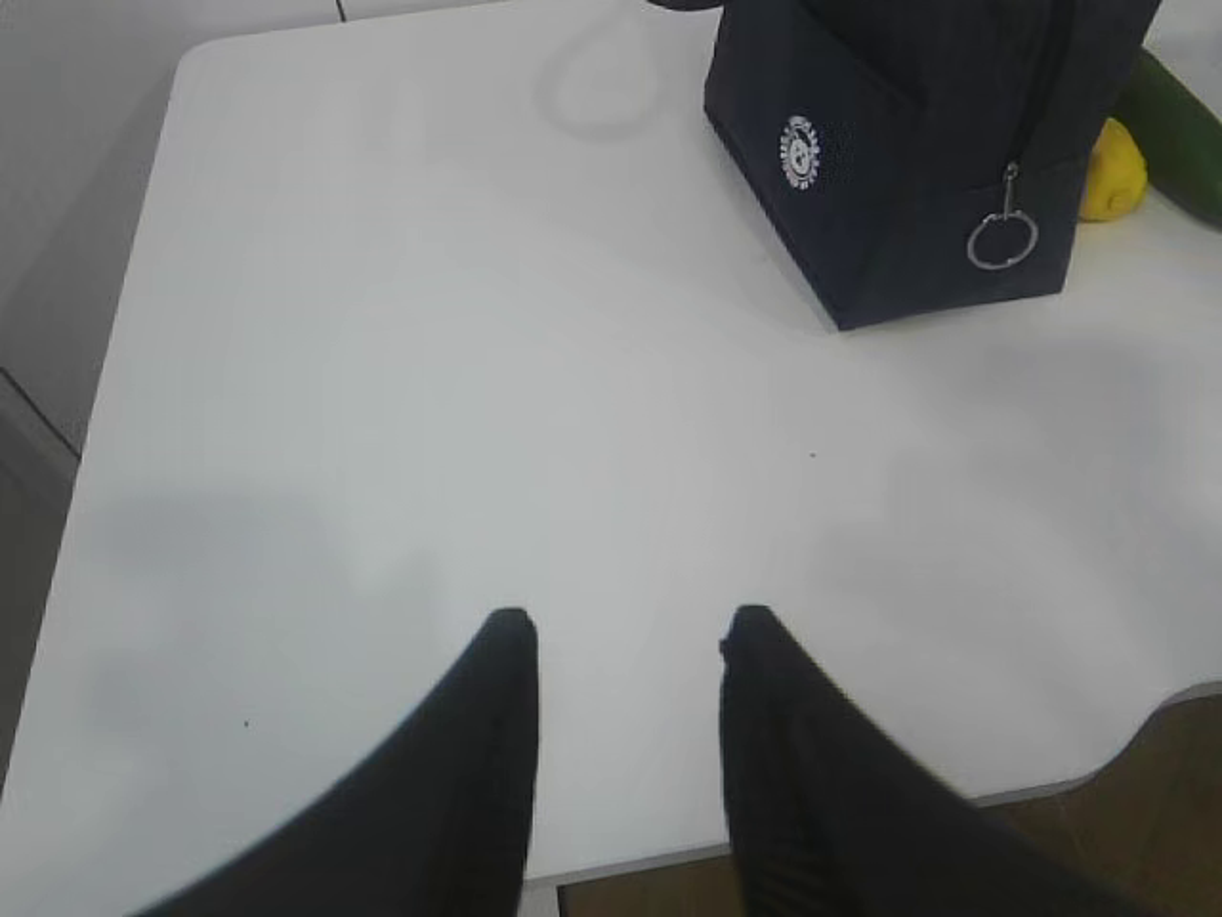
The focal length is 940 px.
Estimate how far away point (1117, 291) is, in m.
0.42
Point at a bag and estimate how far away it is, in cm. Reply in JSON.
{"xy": [909, 138], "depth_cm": 35.2}
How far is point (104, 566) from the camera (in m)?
0.36
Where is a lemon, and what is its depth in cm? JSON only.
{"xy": [1117, 180], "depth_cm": 43.1}
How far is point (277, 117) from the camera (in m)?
0.53
